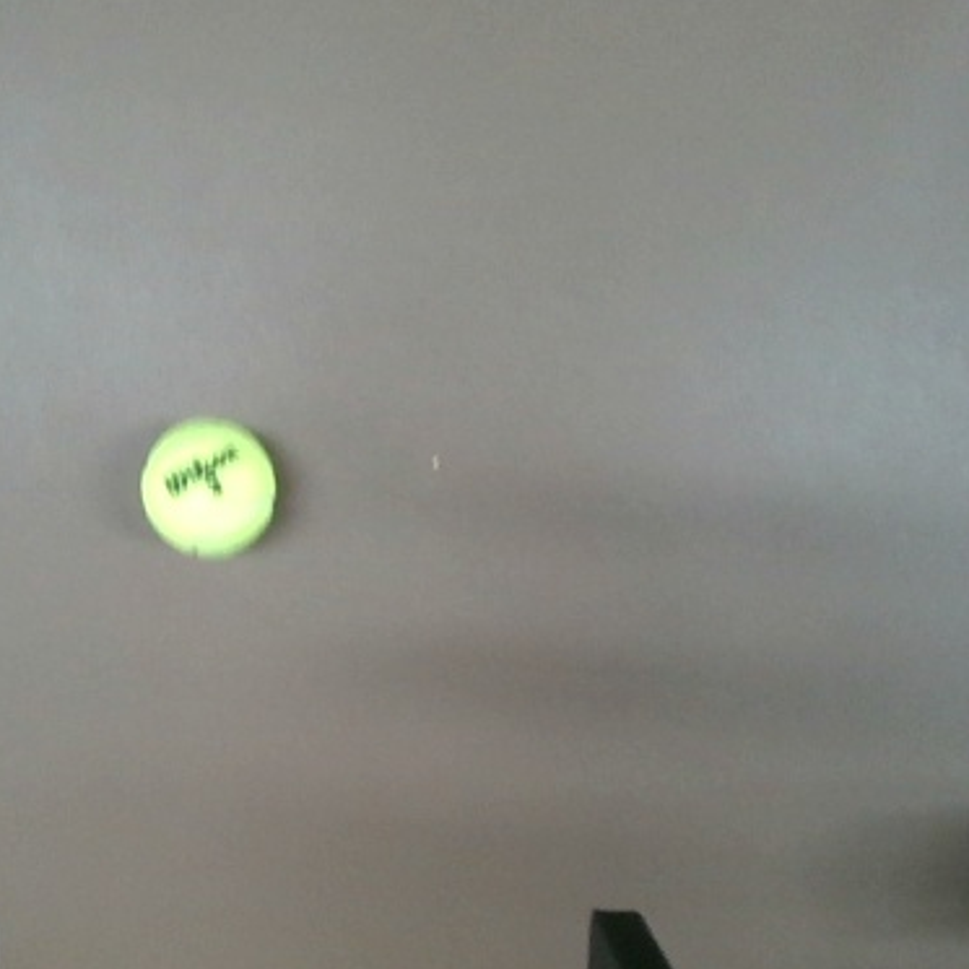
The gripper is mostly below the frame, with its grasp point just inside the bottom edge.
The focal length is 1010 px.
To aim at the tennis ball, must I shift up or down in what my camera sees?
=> up
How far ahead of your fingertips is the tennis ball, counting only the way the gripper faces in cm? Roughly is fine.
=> 34
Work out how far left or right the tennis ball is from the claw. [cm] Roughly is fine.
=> left: 6
